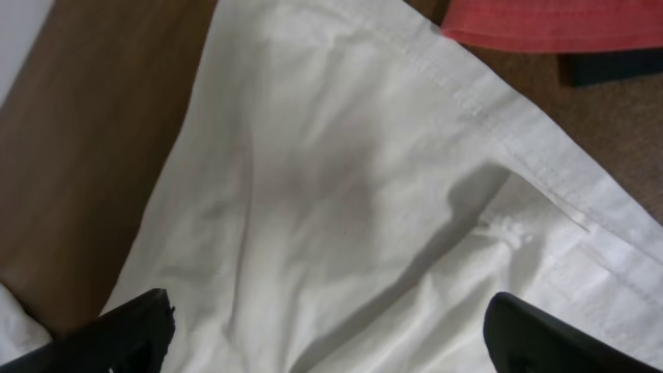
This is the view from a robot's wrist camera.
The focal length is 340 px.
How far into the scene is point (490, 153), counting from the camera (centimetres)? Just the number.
15.5
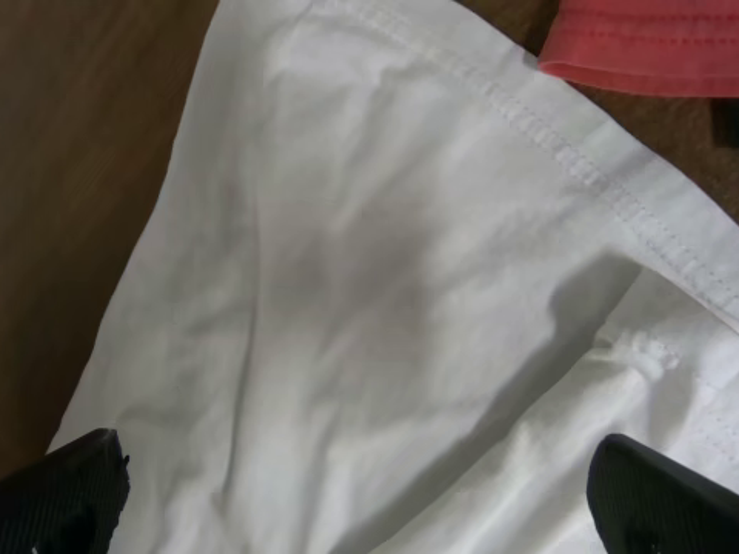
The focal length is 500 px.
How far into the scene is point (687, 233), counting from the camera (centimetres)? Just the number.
15.0
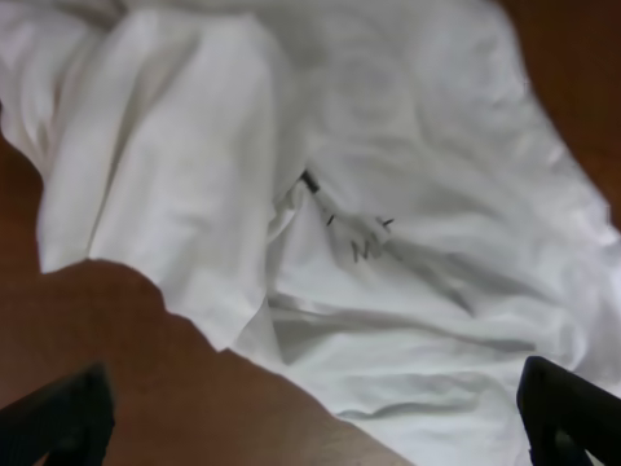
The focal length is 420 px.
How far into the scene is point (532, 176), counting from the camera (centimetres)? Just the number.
33.0
